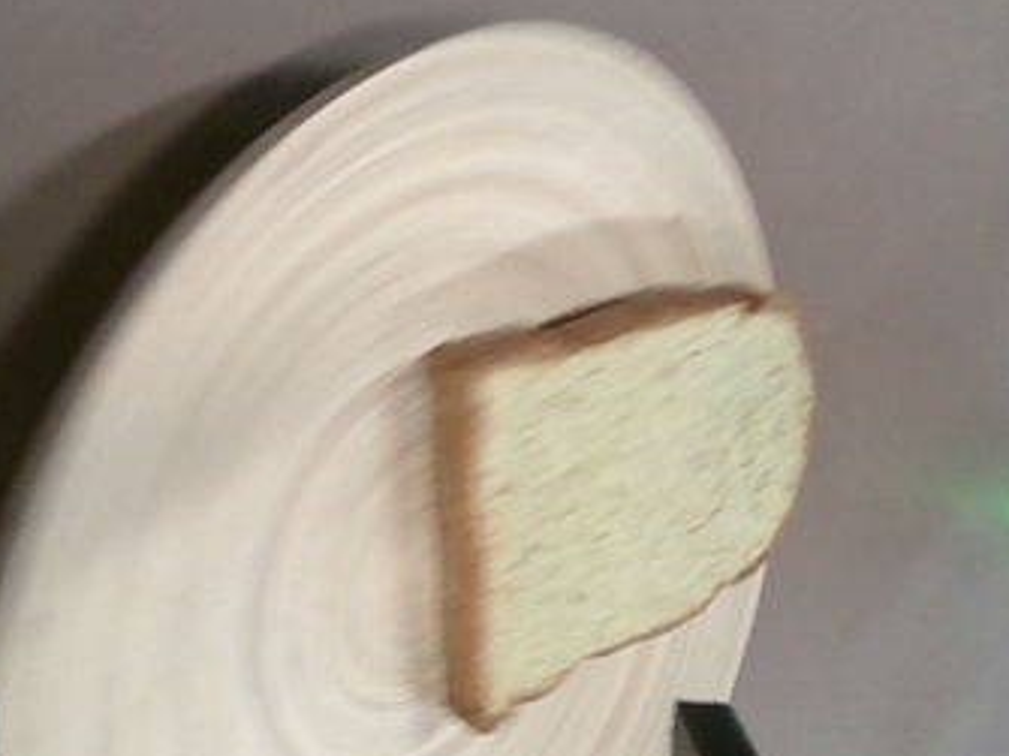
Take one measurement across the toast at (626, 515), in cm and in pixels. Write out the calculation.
True size ≈ 11.1 cm
Opposite edges: (611, 298), (636, 644)
Size in pixels = √((636 − 611)² + (644 − 298)²) = 347 px
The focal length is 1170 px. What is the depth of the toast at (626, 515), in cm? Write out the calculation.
Depth = focal length × true size ÷ size in pixels = 1170 × 11.1 ÷ 347 = 37.4 cm
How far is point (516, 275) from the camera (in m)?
0.328
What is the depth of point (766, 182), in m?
0.469
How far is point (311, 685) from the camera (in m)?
0.308
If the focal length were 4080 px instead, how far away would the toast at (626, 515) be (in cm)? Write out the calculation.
Depth = focal length × true size ÷ size in pixels = 4080 × 11.1 ÷ 347 = 130.5 cm
